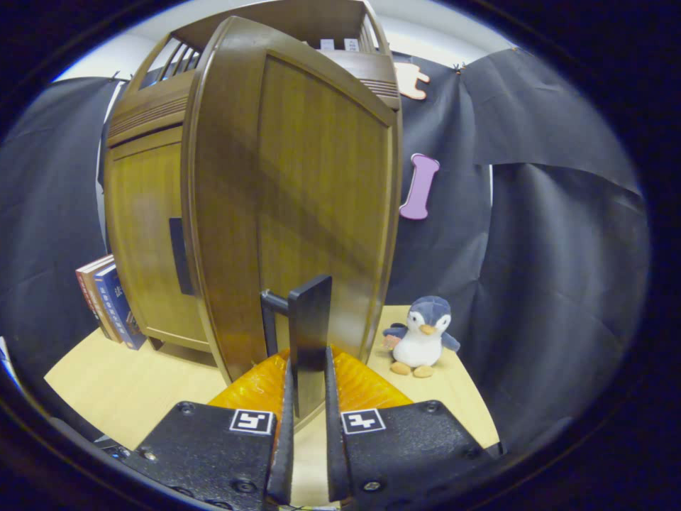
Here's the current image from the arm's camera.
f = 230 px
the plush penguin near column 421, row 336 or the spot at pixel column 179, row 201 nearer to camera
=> It's the spot at pixel column 179, row 201.
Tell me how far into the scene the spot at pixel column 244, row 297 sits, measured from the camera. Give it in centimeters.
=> Roughly 12.3 centimeters.
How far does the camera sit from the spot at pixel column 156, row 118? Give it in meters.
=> About 0.212 meters from the camera.
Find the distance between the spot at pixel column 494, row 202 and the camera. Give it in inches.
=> 33.8 inches from the camera.
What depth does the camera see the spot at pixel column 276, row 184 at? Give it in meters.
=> Estimated at 0.133 meters.
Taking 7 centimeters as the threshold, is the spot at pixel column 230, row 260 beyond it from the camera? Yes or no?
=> Yes
